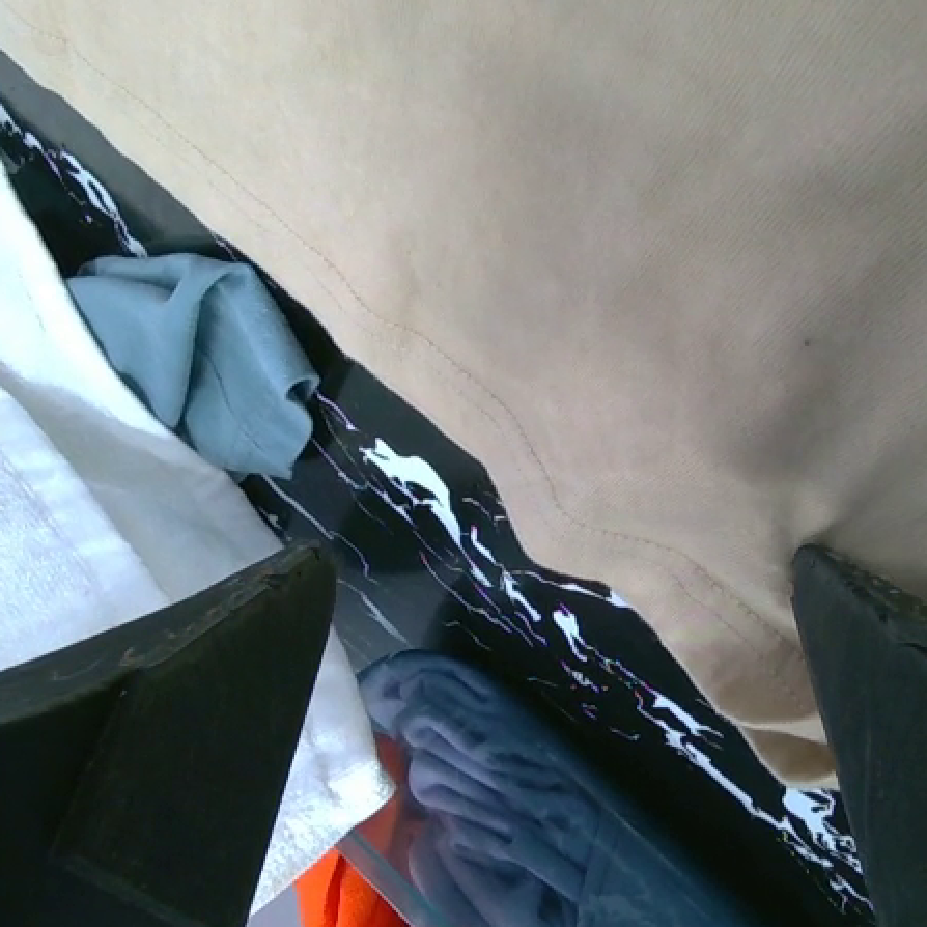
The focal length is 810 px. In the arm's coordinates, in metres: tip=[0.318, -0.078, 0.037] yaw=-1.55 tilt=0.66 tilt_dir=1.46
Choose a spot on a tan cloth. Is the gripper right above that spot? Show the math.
Tan cloth: pixel (770, 251)
Spot straight below the gripper: (635, 487)
Error right in the picture ≈ 0.018 m
Error up in the picture ≈ 0.060 m
Picture right, in the arm's axes = (cos(yaw), sin(yaw)) = (cos(-1.55), sin(-1.55)) = (0.021, -1.000)
Picture up, in the arm's axes = (-sin(yaw), cos(yaw)) = (1.000, 0.021)
Move = error right × picture right + error up × picture up = 0.018 × (0.021, -1.000) + 0.060 × (1.000, 0.021) = (0.060, -0.017) m
New position = tip + move = (0.318, -0.078) + (0.060, -0.017) = (0.378, -0.095) m
Distance to move = √(0.060² + (-0.017)²) = 0.062 m
Lined up (within 0.02 m)? 0.062 ≥ 0.02, so no
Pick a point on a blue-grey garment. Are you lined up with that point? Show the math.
Blue-grey garment: pixel (189, 328)
Spot straight below the gripper: (635, 487)
Error right in the picture ≈ -0.154 m
Error up in the picture ≈ -0.026 m, after correcting for the viewing angle (in raw pixels, the point is above the landing spot)
Picture right, in the arm's axes = (cos(yaw), sin(yaw)) = (cos(-1.55), sin(-1.55)) = (0.021, -1.000)
Picture up, in the arm's axes = (-sin(yaw), cos(yaw)) = (1.000, 0.021)
Move = error right × picture right + error up × picture up = -0.154 × (0.021, -1.000) + (-0.026) × (1.000, 0.021) = (-0.029, 0.153) m
New position = tip + move = (0.318, -0.078) + (-0.029, 0.153) = (0.289, 0.075) m
Distance to move = √((-0.029)² + 0.153²) = 0.156 m
Lined up (within 0.02 m)? 0.156 ≥ 0.02, so no
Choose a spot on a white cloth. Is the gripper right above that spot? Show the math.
White cloth: pixel (65, 519)
Spot straight below the gripper: (635, 487)
Error right in the picture ≈ -0.177 m
Error up in the picture ≈ -0.082 m
Picture right, in the arm's axes = (cos(yaw), sin(yaw)) = (cos(-1.55), sin(-1.55)) = (0.021, -1.000)
Picture up, in the arm's axes = (-sin(yaw), cos(yaw)) = (1.000, 0.021)
Move = error right × picture right + error up × picture up = -0.177 × (0.021, -1.000) + (-0.082) × (1.000, 0.021) = (-0.086, 0.175) m
New position = tip + move = (0.318, -0.078) + (-0.086, 0.175) = (0.232, 0.097) m
Distance to move = √((-0.086)² + 0.175²) = 0.195 m
Lined up (within 0.02 m)? 0.195 ≥ 0.02, so no
